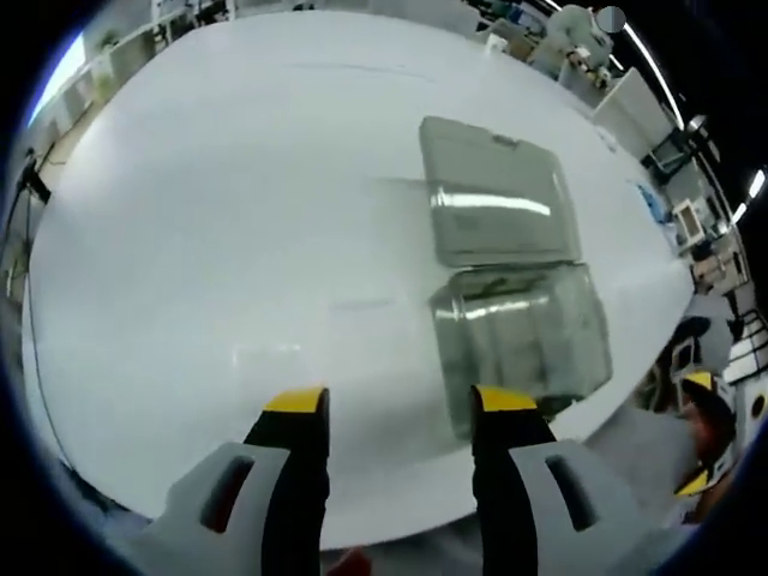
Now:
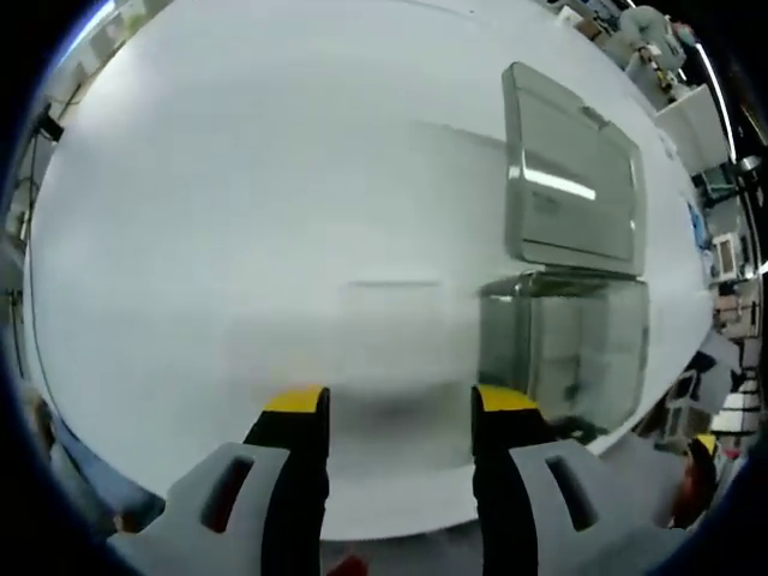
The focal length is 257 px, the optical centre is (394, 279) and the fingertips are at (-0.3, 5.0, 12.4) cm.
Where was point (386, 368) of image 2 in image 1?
[366, 373]
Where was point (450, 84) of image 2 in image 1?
[384, 139]
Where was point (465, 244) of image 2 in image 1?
[412, 266]
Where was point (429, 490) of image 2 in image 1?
[426, 484]
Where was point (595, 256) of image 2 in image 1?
[528, 253]
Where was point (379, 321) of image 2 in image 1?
[355, 335]
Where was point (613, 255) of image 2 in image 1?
[546, 248]
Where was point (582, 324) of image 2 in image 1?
[533, 313]
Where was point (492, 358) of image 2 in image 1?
[449, 353]
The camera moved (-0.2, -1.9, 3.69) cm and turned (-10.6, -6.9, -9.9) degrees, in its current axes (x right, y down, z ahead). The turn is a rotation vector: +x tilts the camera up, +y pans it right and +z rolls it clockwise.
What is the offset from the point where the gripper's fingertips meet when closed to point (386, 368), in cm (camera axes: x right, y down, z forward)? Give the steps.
In image 1: (366, 373)
Lens distortion: small
Without the rotation = (366, 373) rotated by (10.6, 6.9, 9.9) degrees = (387, 318)
Shift in y = 318 - 368 = -50 px
Pixels from centre = 318 - 279 = 39 px
Depth = (focal length × move down - pixels from centre × move ahead) / shift = (257 × (-1.9) - 39 × 3.69) / (-50) = (-488.3 - 143.91) / (-50) = -632.21 / (-50) = 12.6 cm
Right of the camera ≈ -0.4 cm
Down from the camera ≈ 4.6 cm
Offset = (right, down, depth) - fingertips = (-0.4, 4.6, 12.6) - (-0.3, 5.0, 12.4) = (-0.1, -0.4, 0.2) cm
Would closing now pinch that exact spot? yes
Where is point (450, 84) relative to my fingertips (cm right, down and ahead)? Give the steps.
In image 1: (384, 139)
Lens distortion: too large to triangulate
Depth by eye ≈ 17.0 cm
Right of the camera ≈ 4.9 cm
Down from the camera ≈ -16.9 cm
Offset = (right, down, depth) - fingertips = (4.9, -16.9, 17.0) - (-0.3, 5.0, 12.4) = (5.2, -21.9, 4.6) cm
Would closing now pinch that exact spot? no
